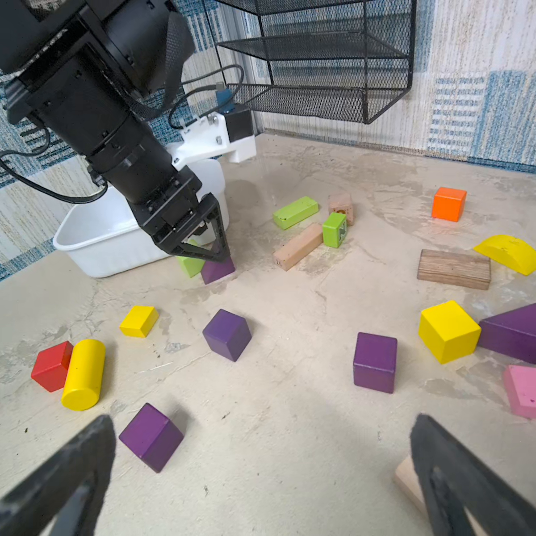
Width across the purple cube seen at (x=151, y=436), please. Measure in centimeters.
4.0
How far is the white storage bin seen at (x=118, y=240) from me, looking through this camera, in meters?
0.391
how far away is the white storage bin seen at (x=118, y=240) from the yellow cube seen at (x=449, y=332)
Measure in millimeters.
375
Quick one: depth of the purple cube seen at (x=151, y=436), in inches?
8.7
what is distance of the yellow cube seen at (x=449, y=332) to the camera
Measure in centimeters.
22.9
